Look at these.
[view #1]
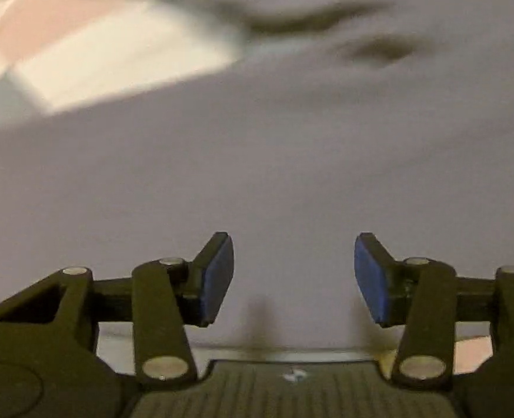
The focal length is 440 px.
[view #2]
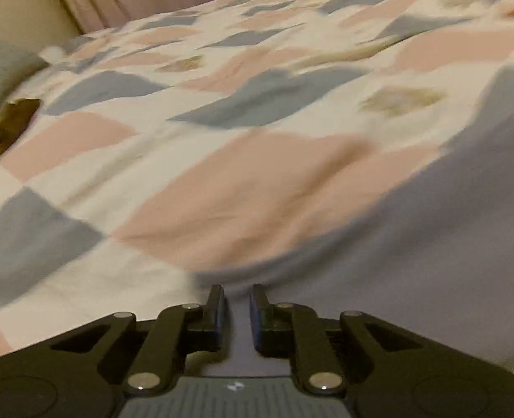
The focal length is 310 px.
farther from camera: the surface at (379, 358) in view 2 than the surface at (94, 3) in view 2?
No.
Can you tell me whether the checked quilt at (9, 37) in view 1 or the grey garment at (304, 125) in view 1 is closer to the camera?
grey garment
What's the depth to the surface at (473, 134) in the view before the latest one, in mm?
252
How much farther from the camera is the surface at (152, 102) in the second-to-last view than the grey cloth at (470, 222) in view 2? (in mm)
169
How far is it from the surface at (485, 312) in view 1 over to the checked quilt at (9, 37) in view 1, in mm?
457
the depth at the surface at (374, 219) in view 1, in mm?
250
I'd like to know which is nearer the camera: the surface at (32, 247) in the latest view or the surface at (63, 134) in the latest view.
surface at (32, 247) in the latest view
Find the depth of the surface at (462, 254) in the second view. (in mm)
117
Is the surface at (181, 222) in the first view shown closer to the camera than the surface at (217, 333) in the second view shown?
No.
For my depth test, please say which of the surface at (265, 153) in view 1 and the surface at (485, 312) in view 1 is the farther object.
surface at (265, 153) in view 1
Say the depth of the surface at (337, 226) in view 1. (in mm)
252
